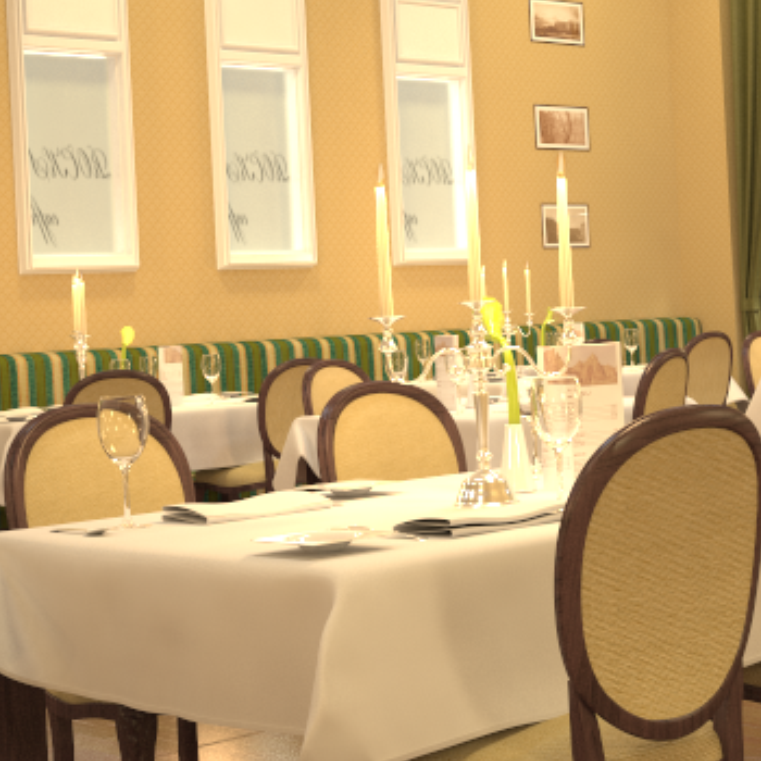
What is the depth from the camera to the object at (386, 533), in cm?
300.6
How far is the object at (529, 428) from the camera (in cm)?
406.5
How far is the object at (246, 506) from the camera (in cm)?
347.7
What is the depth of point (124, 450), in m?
3.314
